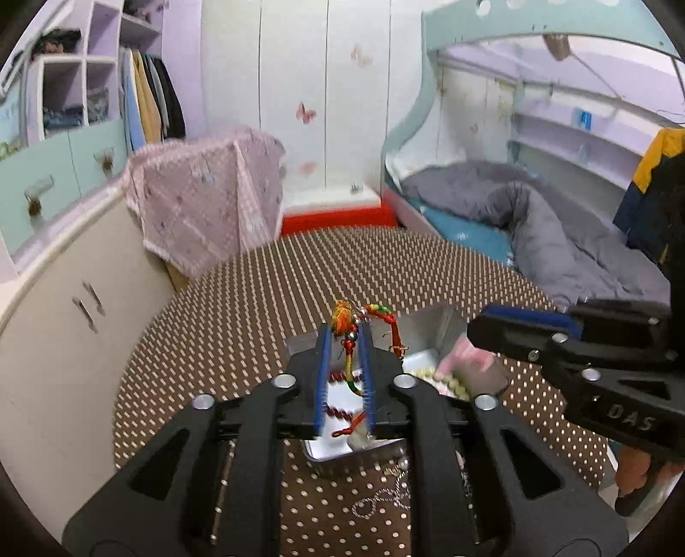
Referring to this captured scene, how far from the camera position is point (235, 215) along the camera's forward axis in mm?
882

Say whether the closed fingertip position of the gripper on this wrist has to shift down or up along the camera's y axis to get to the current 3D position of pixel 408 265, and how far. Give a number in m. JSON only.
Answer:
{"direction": "up", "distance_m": 0.034}

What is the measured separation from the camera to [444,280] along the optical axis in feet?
1.130

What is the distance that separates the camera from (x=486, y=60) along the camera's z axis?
123.0 centimetres

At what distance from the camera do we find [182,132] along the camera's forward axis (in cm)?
109.5

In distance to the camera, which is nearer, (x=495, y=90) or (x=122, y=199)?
(x=122, y=199)

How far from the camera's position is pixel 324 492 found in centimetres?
13.8

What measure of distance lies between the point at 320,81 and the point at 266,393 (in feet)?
5.388

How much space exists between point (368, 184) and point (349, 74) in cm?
74.5

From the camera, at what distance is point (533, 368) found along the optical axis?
0.213 metres

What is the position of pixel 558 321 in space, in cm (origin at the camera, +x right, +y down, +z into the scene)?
(10.4, 2.7, 9.4)

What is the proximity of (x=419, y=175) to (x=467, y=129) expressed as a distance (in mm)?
674

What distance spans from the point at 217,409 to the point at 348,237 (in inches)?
15.29

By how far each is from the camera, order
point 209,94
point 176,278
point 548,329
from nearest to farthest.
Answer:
point 548,329 < point 176,278 < point 209,94

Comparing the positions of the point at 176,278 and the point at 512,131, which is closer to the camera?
the point at 176,278

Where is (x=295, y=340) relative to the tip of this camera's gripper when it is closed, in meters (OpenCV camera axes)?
(-0.035, 0.020, 0.054)

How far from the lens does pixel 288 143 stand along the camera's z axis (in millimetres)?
1453

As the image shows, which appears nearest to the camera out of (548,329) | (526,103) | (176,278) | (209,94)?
(548,329)

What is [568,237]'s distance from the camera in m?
0.868

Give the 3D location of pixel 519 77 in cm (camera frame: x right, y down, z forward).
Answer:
(135.9, -145.1, 130.4)

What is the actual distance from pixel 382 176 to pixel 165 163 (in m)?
1.314

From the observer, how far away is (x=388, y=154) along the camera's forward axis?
1567 millimetres

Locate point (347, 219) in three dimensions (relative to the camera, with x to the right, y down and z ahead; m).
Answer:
(0.023, -0.248, 1.430)

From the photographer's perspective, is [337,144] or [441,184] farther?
[337,144]

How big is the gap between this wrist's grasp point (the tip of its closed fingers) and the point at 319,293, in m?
0.198

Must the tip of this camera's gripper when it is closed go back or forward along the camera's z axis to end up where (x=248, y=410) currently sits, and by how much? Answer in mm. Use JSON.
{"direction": "back", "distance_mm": 68}

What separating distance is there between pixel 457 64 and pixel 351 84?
2.496 ft
